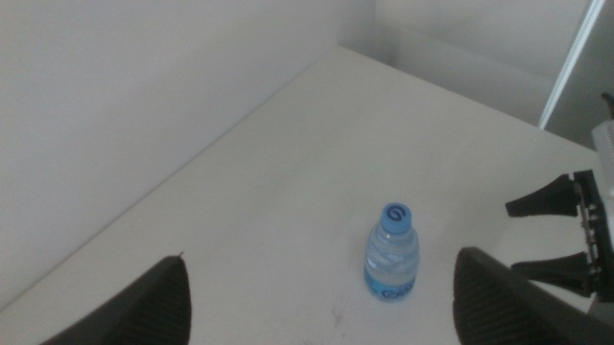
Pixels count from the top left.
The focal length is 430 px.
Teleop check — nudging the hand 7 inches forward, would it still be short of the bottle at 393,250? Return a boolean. True
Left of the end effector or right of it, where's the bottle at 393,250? Should be right.
